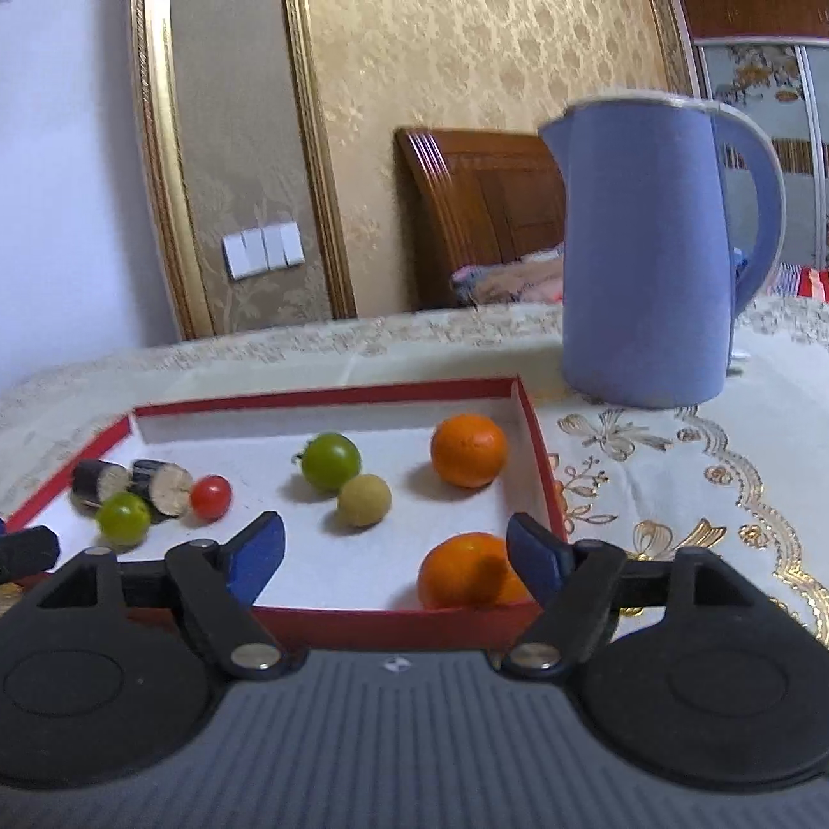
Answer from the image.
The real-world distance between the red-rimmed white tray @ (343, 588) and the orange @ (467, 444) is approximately 100 mm.
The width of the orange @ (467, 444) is 42 mm.
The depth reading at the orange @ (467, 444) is 253 mm.
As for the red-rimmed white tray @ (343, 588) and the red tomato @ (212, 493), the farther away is the red tomato.
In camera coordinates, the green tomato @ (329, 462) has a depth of 268 mm.
